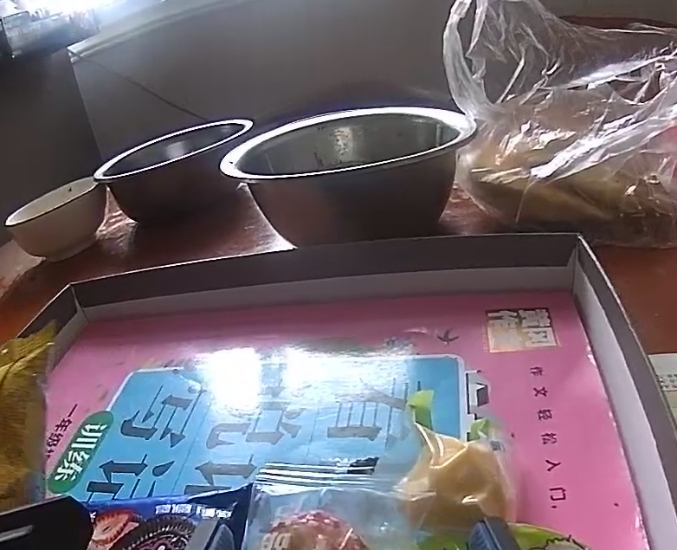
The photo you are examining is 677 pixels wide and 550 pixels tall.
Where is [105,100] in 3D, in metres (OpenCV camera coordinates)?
(-0.602, -0.486, 1.257)

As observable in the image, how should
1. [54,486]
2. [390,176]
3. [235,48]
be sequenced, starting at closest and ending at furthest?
[54,486] → [390,176] → [235,48]

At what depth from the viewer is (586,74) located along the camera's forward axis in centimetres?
31.4

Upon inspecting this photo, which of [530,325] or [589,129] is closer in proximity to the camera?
[530,325]

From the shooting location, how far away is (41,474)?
0.468ft

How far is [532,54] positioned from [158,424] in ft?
1.017

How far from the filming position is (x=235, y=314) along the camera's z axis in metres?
0.288

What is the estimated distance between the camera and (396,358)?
0.231 m

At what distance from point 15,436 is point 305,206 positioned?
0.209 metres

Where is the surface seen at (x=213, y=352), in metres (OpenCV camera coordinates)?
(-0.063, 0.037, 0.261)

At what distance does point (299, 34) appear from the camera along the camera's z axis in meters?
1.188

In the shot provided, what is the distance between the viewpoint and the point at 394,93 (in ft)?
3.970

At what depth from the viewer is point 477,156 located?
355mm

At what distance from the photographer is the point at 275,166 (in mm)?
400

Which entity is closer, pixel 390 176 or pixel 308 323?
pixel 308 323

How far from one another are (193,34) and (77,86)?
1.071ft

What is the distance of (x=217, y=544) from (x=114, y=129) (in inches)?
55.07

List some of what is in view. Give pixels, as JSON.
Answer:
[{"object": "steel bowls", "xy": [354, 169]}]
